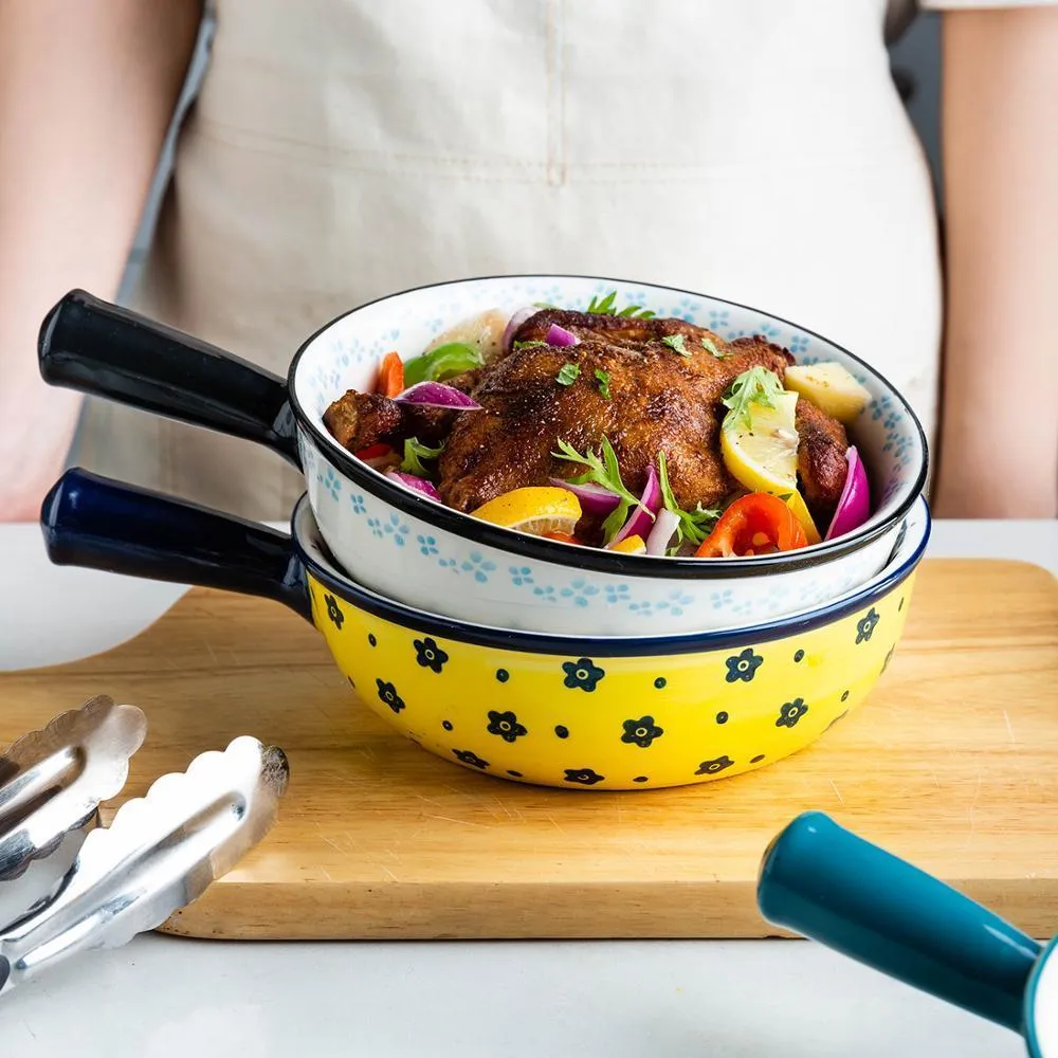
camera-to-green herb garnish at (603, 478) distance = 68.8 centimeters
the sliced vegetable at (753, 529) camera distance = 68.8 centimeters
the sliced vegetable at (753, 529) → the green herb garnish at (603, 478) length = 5.3 centimeters
